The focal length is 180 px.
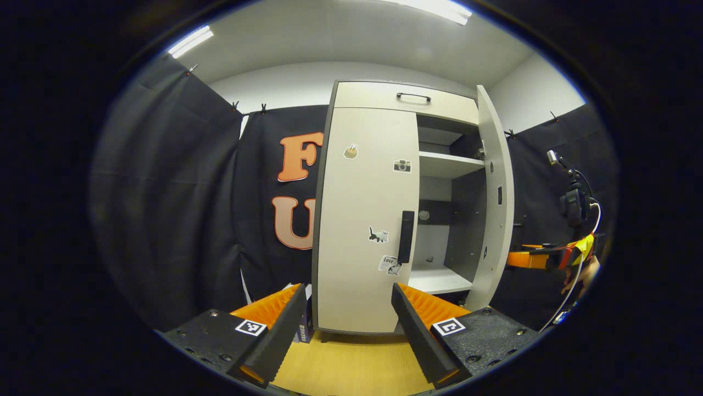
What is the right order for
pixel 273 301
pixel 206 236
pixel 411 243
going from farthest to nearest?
pixel 206 236 → pixel 411 243 → pixel 273 301

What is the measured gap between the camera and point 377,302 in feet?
1.420

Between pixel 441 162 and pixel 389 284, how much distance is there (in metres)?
0.456

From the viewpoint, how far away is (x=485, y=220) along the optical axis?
45.4cm

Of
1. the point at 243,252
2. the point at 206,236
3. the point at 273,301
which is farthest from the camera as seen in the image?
the point at 243,252

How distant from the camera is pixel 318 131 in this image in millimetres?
955

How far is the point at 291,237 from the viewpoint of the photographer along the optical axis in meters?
0.921

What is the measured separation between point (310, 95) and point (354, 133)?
35.77 inches

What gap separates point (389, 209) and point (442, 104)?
0.455 m

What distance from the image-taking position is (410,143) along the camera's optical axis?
0.456 metres

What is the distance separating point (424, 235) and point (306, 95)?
1.277 metres

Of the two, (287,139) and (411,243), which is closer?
(411,243)

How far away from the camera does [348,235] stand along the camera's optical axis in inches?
17.80

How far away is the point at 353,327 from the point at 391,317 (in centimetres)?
13.0

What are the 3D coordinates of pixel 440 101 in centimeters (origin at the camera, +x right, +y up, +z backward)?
(31.2, 39.0, -45.8)

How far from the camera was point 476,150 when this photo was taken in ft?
1.604

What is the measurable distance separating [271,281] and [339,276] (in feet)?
2.528

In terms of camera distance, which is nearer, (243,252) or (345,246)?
(345,246)

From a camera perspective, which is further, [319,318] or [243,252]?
[243,252]

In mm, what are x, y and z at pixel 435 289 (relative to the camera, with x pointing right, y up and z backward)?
(275, -326, -453)

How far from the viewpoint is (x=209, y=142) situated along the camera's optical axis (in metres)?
0.705

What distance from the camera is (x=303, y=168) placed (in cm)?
93.8

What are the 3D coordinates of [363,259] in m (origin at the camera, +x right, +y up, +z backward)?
(0.035, -0.180, -0.445)
